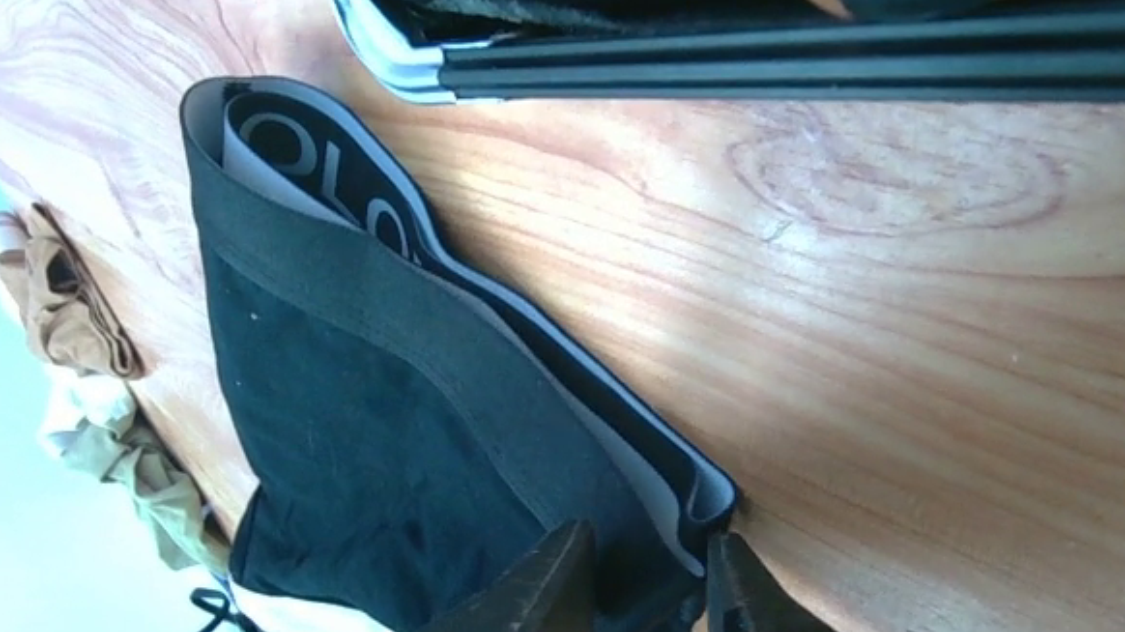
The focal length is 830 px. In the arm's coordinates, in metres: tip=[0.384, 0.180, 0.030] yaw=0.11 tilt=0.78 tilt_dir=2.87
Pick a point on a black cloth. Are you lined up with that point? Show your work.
Black cloth: pixel (432, 453)
Where the gripper would land if it went straight down: (673, 522)
Error right in the image ≈ -0.082 m
Error up in the image ≈ -0.022 m, ignoring height (the point only appears above the landing spot because of the viewpoint)
Image right, in the arm's axes = (cos(yaw), sin(yaw)) = (cos(0.11), sin(0.11)) = (0.994, 0.110)
Image up, in the arm's axes = (-sin(yaw), cos(yaw)) = (-0.110, 0.994)
Move = error right × image right + error up × image up = -0.082 × (0.994, 0.110) + (-0.022) × (-0.110, 0.994) = (-0.079, -0.031) m
Target = tip + move = (0.384, 0.180) + (-0.079, -0.031) = (0.305, 0.149) m
Distance to move = √((-0.079)² + (-0.031)²) = 0.085 m
Lined up (within 0.02 m)? 0.085 ≥ 0.02, so no
